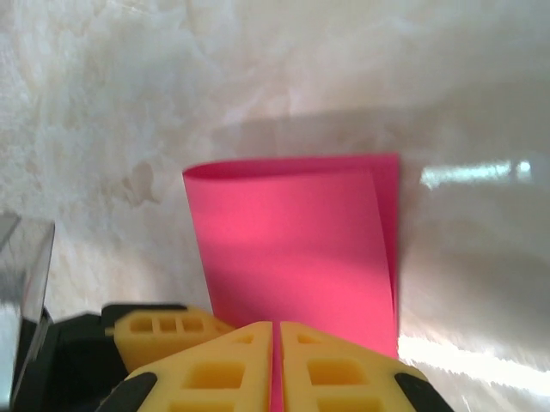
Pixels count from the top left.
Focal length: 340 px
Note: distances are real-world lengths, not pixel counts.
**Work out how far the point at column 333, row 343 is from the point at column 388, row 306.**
about 50 millimetres

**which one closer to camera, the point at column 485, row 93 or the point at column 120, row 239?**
the point at column 485, row 93

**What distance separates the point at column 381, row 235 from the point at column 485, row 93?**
about 51 millimetres

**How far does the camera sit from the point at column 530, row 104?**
about 86 millimetres

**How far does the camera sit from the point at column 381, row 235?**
about 114 millimetres

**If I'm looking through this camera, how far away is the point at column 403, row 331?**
about 116 millimetres

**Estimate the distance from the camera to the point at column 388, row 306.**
about 118 millimetres

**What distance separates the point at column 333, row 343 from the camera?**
about 75 millimetres

